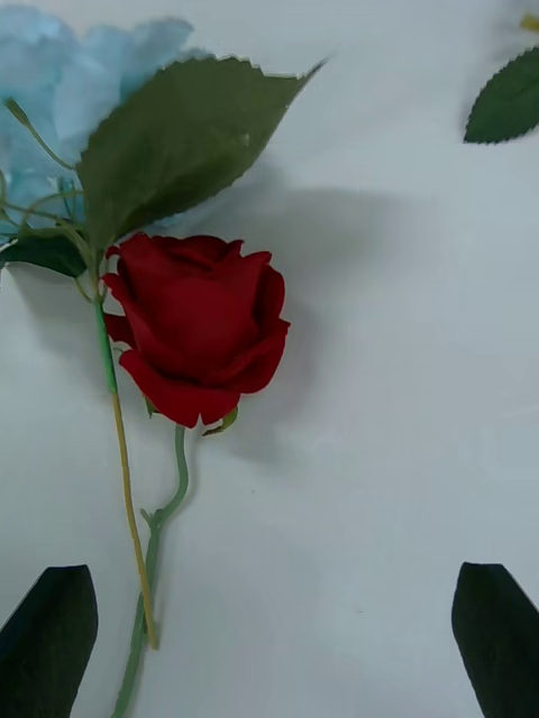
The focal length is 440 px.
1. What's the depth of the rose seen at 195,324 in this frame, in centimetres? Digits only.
17
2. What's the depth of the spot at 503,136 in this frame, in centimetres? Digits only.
19
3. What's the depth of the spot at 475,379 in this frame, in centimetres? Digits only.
19
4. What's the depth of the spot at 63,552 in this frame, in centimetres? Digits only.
25
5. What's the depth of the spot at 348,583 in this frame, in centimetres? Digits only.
20
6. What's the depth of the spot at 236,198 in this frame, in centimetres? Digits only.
24
